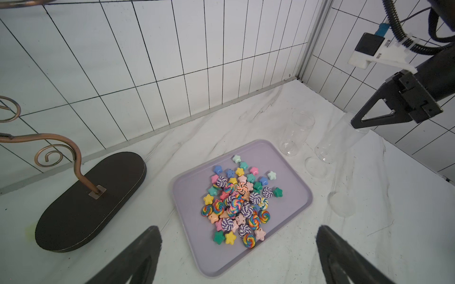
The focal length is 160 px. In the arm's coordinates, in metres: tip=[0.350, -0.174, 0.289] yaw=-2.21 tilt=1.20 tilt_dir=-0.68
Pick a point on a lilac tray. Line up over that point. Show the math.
Lilac tray: pixel (258, 153)
Going straight down, the gripper lands at: (222, 274)
Error right in the picture ≈ 0.094 m
Error up in the picture ≈ 0.269 m
Picture right, in the arm's axes = (cos(yaw), sin(yaw)) = (cos(-2.21), sin(-2.21)) = (-0.597, -0.803)
Picture up, in the arm's axes = (-sin(yaw), cos(yaw)) = (0.803, -0.597)
Move = error right × picture right + error up × picture up = 0.094 × (-0.597, -0.803) + 0.269 × (0.803, -0.597) = (0.160, -0.236) m
New position = tip + move = (0.350, -0.174) + (0.160, -0.236) = (0.510, -0.410) m
Length of the move = √(0.160² + (-0.236)²) = 0.285 m
Lined up to begin with (within 0.02 m)? 0.285 ≥ 0.02, so no
